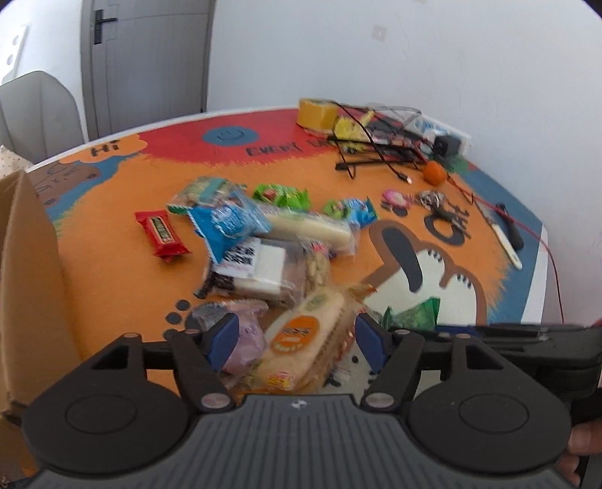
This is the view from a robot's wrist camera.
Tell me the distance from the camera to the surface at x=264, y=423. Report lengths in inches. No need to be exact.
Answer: 2 inches.
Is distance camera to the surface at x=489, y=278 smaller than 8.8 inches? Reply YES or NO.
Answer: NO.
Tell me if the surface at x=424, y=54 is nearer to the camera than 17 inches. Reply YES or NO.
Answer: NO.
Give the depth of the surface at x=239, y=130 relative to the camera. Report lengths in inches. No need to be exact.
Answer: 18 inches.
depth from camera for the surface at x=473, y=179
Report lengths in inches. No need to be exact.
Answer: 21 inches.
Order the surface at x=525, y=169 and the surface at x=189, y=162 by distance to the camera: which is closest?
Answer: The surface at x=189, y=162.
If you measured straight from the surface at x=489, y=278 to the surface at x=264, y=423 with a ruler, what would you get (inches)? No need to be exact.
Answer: 14 inches.
